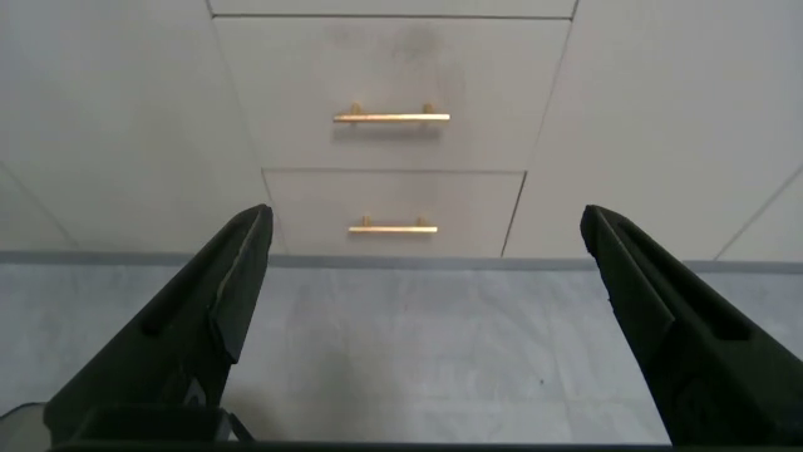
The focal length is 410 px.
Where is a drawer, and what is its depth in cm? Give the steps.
Pixel: (316, 64)
Opposite edges: (237, 92), (548, 95)
Size in the image = sqrt((548 - 237)^2 + (95 - 92)^2) = 311 px
Physical size: about 40.5 cm
Depth = focal length * physical size / size in the image = 410 * 40.5 / 311 = 53.4 cm
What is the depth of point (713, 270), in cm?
85.1
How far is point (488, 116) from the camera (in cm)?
55.9
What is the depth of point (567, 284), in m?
0.81
